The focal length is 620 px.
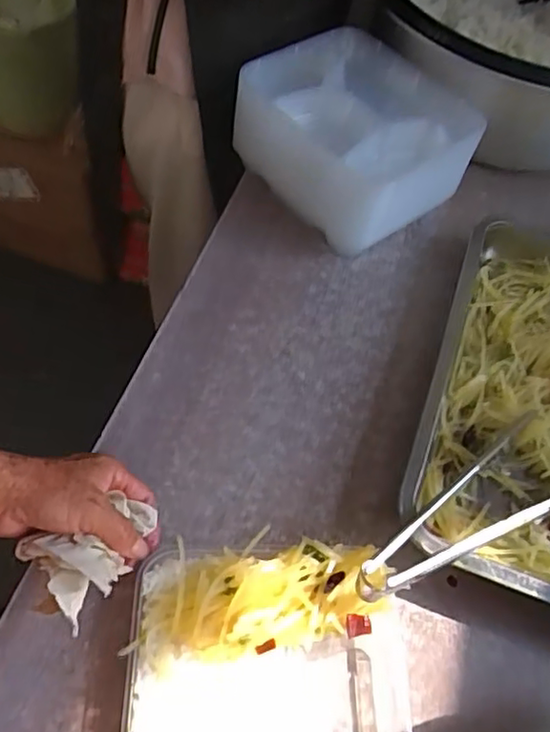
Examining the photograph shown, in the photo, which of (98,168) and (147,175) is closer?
(147,175)

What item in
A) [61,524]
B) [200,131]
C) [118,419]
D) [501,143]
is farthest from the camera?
[200,131]

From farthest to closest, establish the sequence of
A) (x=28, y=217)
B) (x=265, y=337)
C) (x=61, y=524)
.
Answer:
1. (x=28, y=217)
2. (x=265, y=337)
3. (x=61, y=524)

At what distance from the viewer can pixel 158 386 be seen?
0.550 metres

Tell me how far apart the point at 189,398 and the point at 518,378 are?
0.298 m

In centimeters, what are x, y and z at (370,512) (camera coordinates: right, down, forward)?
(7.7, 11.8, 50.2)

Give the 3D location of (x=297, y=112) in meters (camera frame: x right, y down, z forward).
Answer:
(0.022, -0.249, 0.608)

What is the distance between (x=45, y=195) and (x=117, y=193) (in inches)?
7.38

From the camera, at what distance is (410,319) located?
1.984ft

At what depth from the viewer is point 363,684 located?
0.442 metres

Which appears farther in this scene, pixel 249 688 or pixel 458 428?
pixel 458 428

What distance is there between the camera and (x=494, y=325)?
0.596m

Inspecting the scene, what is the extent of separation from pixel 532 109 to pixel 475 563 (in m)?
0.443

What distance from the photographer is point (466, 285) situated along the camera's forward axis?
615 mm

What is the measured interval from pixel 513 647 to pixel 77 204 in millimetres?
1199

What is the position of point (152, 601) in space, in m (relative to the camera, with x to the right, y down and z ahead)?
(-0.083, 0.160, 0.428)

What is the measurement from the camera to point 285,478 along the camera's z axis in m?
0.519

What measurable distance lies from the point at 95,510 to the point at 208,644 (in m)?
0.114

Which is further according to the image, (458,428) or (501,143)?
(501,143)

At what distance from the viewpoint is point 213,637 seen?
41.2 centimetres

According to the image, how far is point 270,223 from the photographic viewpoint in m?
0.667

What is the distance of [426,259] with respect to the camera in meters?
0.650

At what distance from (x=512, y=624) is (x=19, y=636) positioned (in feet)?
1.195
